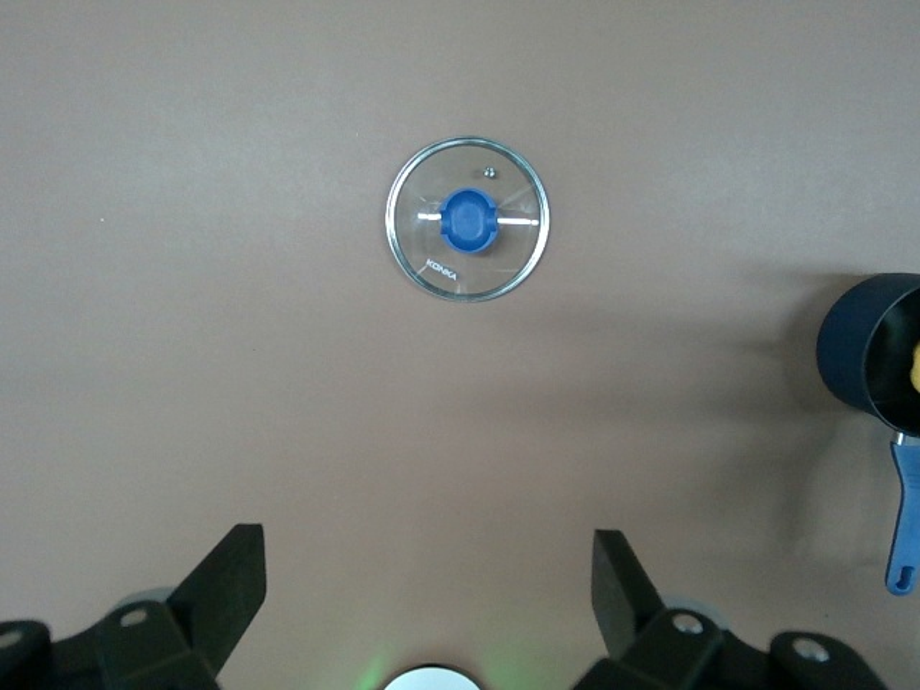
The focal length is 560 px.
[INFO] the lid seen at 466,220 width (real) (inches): 7
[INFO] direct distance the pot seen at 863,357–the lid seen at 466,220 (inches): 17
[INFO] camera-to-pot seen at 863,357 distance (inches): 22
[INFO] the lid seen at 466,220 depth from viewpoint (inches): 21
